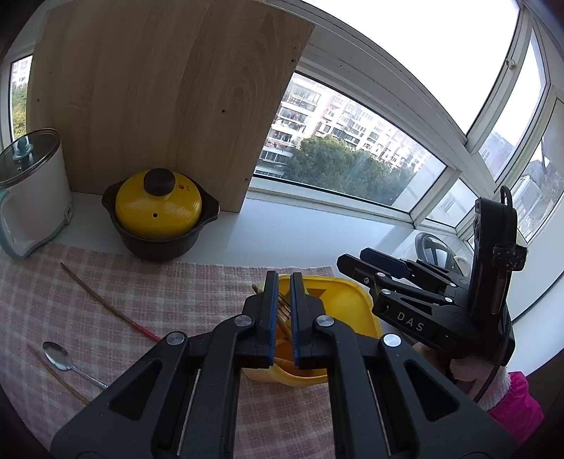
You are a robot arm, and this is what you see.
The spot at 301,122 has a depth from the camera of 48.7 cm.
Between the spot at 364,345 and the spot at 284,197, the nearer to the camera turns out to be the spot at 364,345.
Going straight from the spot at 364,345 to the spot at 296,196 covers 54.0 cm.
